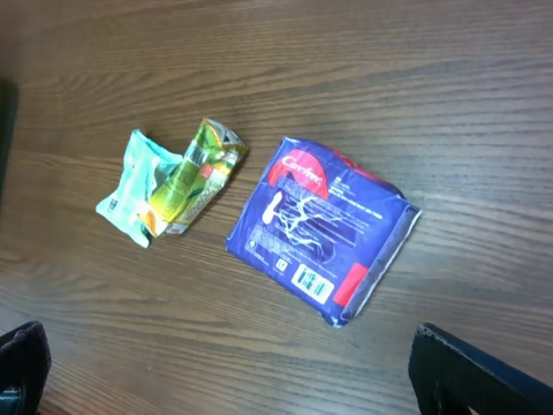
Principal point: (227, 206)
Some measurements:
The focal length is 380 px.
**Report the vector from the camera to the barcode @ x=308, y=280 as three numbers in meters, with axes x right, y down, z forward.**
(0.068, 0.063, 0.314)

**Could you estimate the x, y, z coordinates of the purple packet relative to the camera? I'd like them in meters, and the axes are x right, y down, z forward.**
(0.083, 0.015, 0.311)

